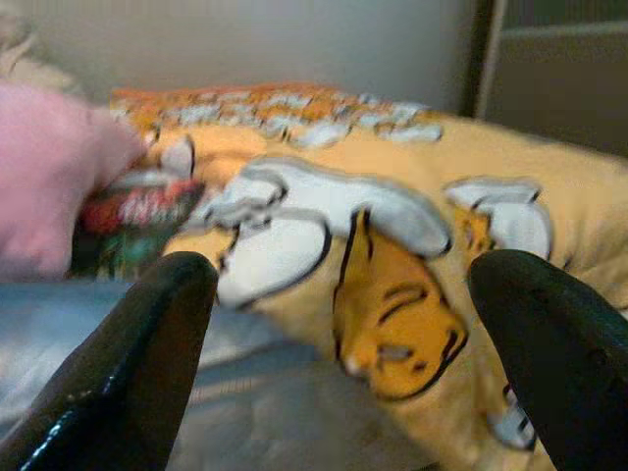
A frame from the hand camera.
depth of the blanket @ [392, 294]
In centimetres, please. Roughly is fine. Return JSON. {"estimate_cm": 36}
